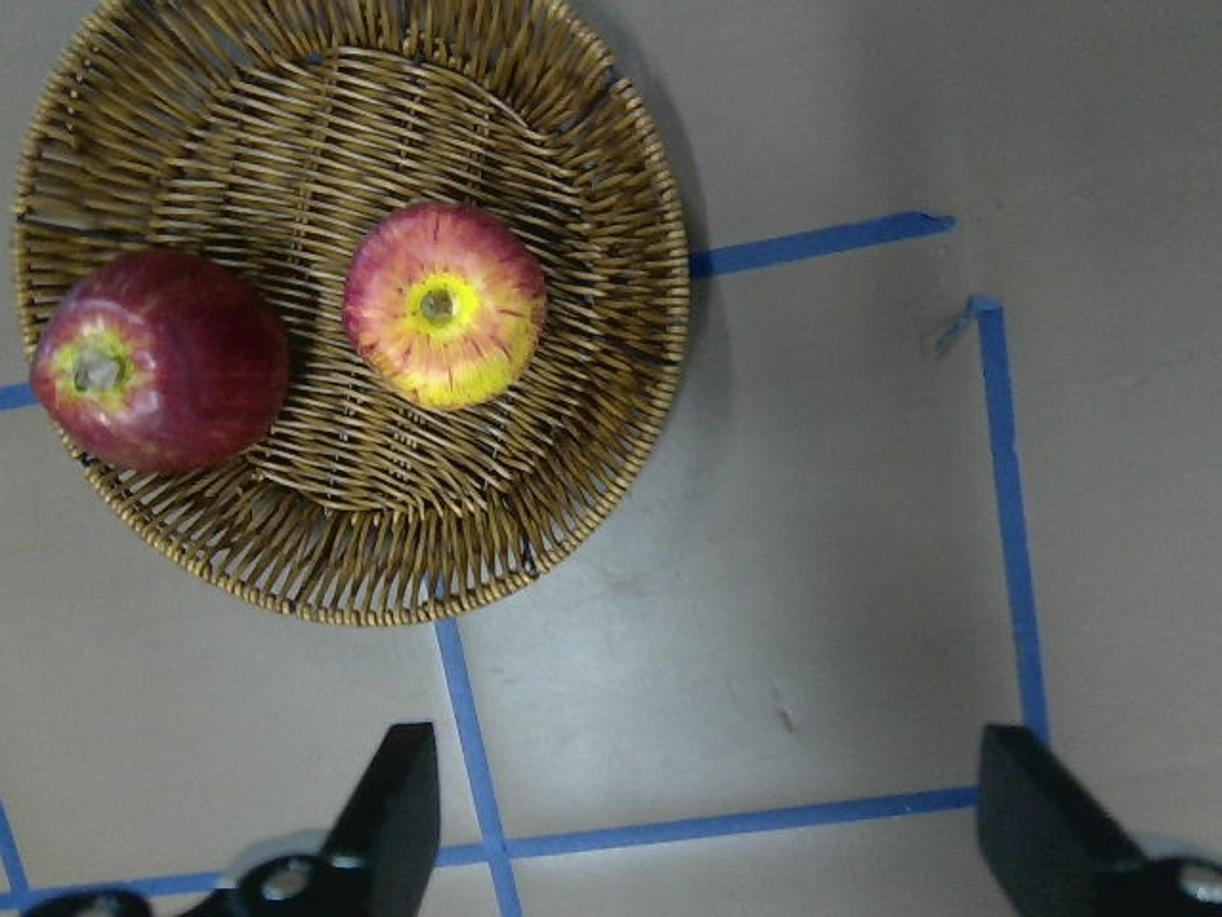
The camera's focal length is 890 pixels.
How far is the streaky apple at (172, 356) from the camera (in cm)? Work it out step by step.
Actual span ≈ 7.7 cm
Edge pixels: (81, 448), (244, 285)
Span in pixels = √((244 - 81)² + (448 - 285)²) = 231 px
Depth = focal length × actual span / span in pixels = 890 × 7.7 / 231 = 29.7 cm
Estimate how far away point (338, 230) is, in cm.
35.1
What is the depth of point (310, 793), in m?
0.410
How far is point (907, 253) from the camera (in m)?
0.339
